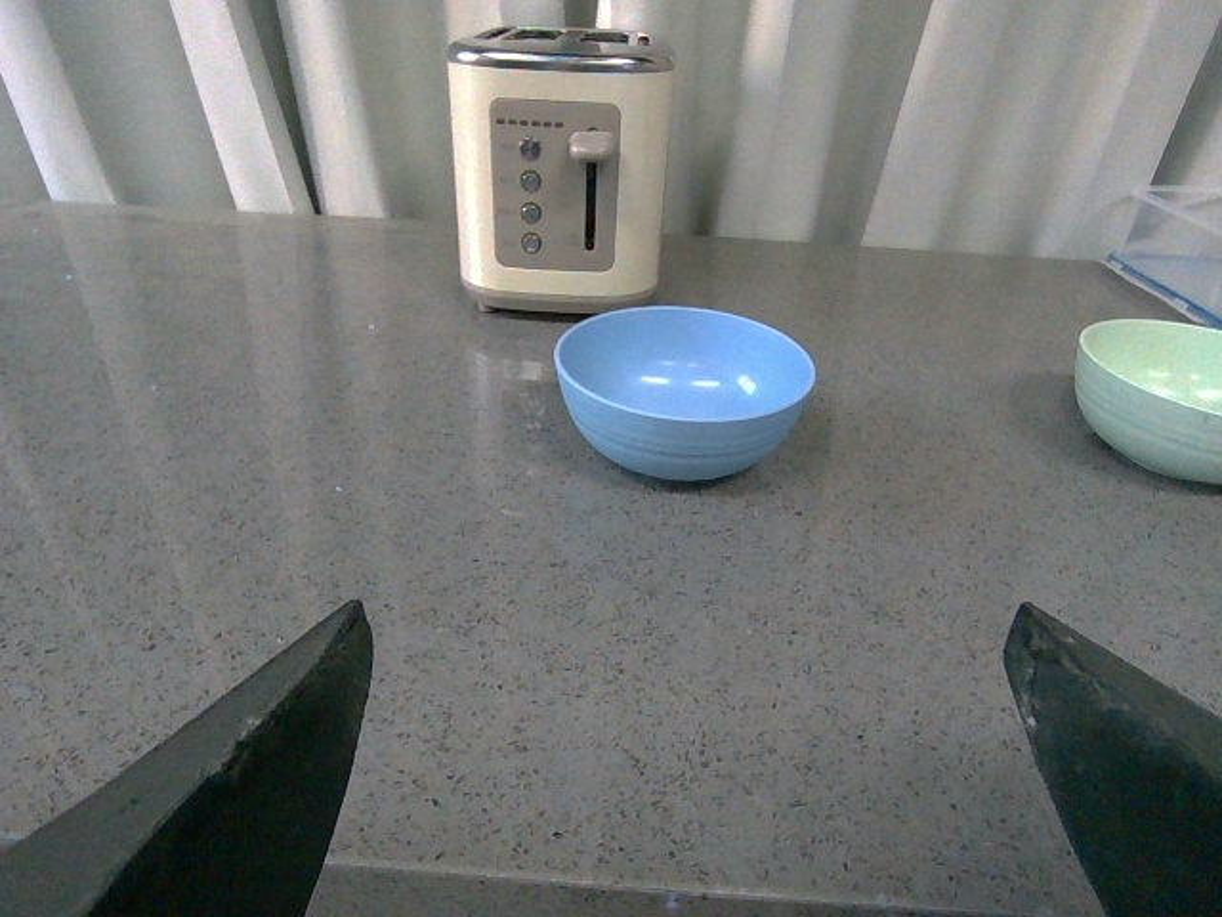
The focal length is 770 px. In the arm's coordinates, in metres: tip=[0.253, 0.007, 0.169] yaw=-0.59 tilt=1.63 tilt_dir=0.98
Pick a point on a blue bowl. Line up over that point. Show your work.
Blue bowl: at (686, 388)
Going straight down, the gripper lands: below the image
Offset right in the image ≈ 0.041 m
Offset up in the image ≈ 0.360 m
Image right, in the arm's axes = (cos(yaw), sin(yaw)) = (cos(-0.59), sin(-0.59)) = (0.831, -0.556)
Image up, in the arm's axes = (-sin(yaw), cos(yaw)) = (0.556, 0.831)
Move = offset right × image right + offset up × image up = 0.041 × (0.831, -0.556) + 0.360 × (0.556, 0.831) = (0.234, 0.276) m
New position = tip + move = (0.253, 0.007) + (0.234, 0.276) = (0.487, 0.283) m
Distance to move = √(0.234² + 0.276²) = 0.362 m
Lined up before moving (within 0.02 m)? 0.362 ≥ 0.02, so no
